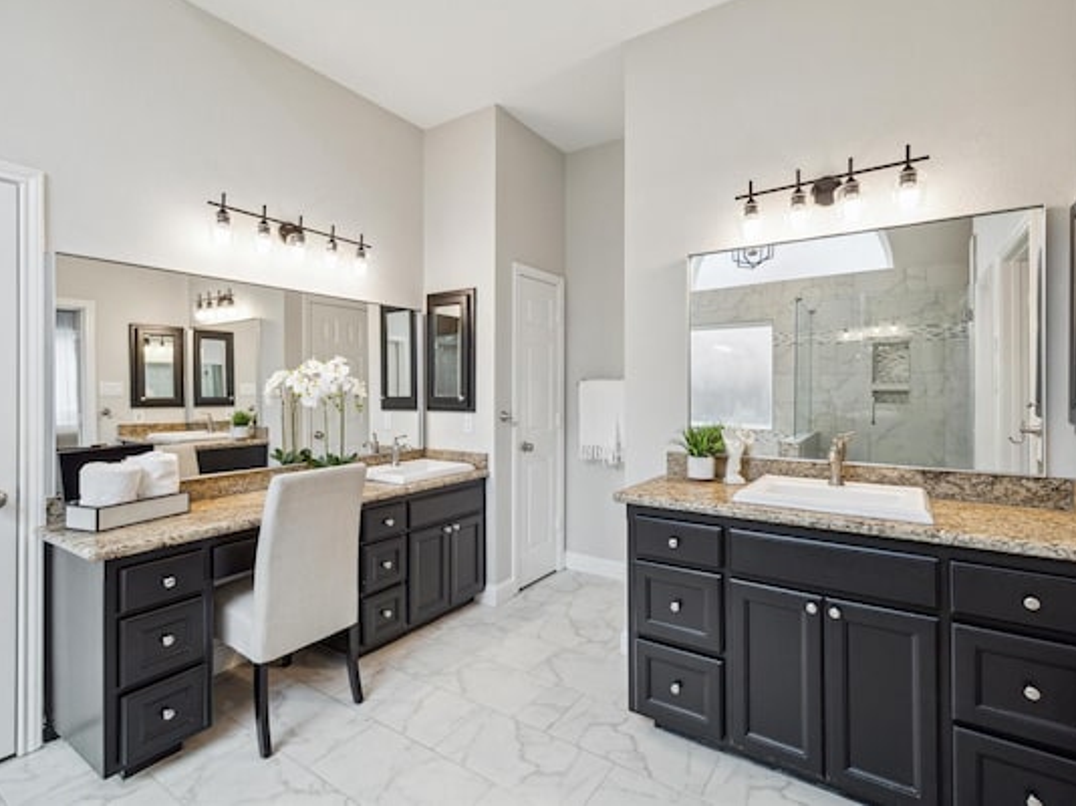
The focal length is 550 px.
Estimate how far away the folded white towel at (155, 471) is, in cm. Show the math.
Endpoints: (123, 461), (179, 461)
Real size ≈ 22.5 cm
Size in the image = 179 − 123 = 56 px
Distance from the camera = focal length × real size ÷ size in the image = 550 × 22.5 ÷ 56 = 221.0 cm
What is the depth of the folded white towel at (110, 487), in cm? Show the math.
Endpoints: (78, 484), (140, 484)
Real size ≈ 22.5 cm
Size in the image = 140 − 78 = 62 px
Distance from the camera = focal length × real size ÷ size in the image = 550 × 22.5 ÷ 62 = 199.6 cm
